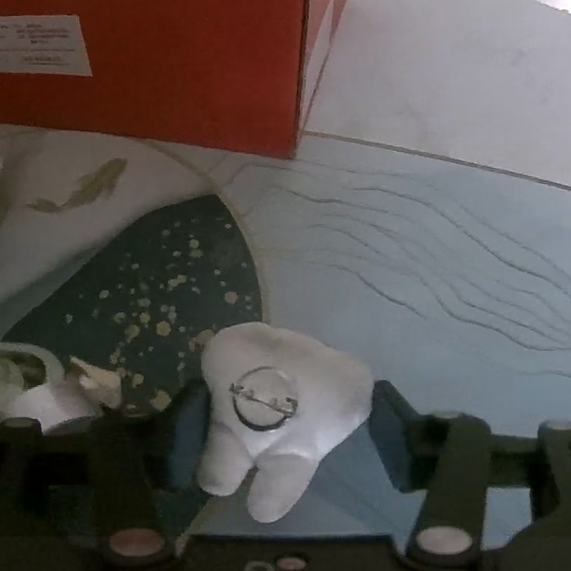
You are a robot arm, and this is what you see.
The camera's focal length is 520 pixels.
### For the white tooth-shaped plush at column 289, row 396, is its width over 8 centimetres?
no

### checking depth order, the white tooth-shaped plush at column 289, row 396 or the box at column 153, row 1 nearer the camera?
the white tooth-shaped plush

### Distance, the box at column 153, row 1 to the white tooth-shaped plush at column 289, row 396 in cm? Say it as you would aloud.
sixteen centimetres

